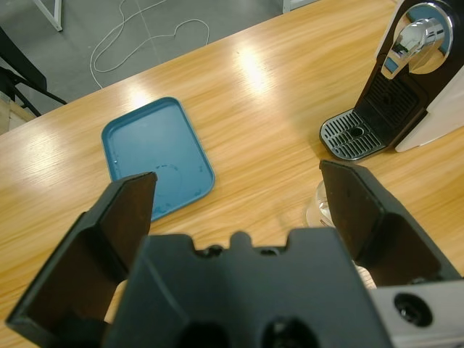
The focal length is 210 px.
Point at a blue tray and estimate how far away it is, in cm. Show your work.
Position in the image: (154, 138)
Edges: (113, 180), (197, 139)
Apparent span = sqrt((197 - 113)**2 + (180 - 139)**2) = 93 px
Real span ~ 17.0 cm
Depth = focal length * real span / apparent span = 210 * 17.0 / 93 = 38.4 cm
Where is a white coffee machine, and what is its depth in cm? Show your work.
Position in the image: (409, 104)
Edges: (391, 18), (391, 146)
Apparent span = 146 - 18 = 128 px
Real span ~ 16.5 cm
Depth = focal length * real span / apparent span = 210 * 16.5 / 128 = 27.1 cm
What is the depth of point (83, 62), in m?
1.74
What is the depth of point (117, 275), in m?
0.09
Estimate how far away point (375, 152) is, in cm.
32.6
